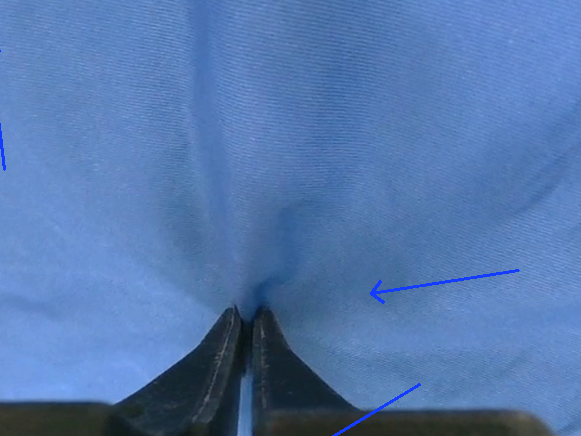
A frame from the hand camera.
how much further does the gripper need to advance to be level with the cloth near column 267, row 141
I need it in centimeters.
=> about 2.6 cm
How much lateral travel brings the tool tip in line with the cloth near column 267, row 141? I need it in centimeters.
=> 0.6 cm right
